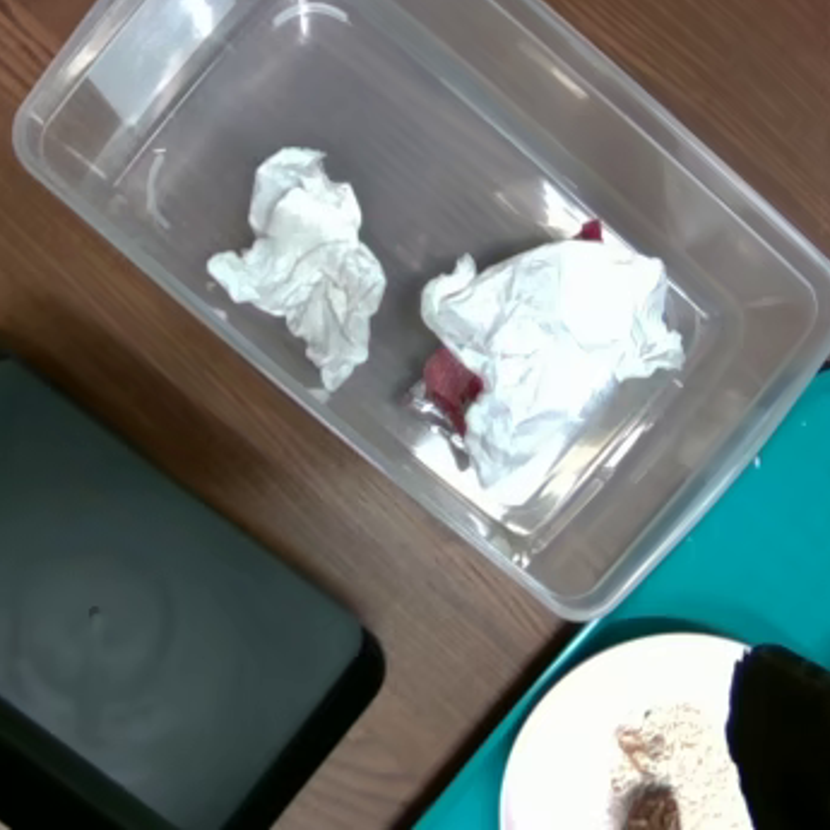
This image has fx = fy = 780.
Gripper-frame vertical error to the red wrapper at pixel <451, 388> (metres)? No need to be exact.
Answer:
Down: 0.09 m.
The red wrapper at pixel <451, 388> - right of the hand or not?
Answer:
Yes.
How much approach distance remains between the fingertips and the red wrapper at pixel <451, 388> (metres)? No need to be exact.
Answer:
0.27 m.
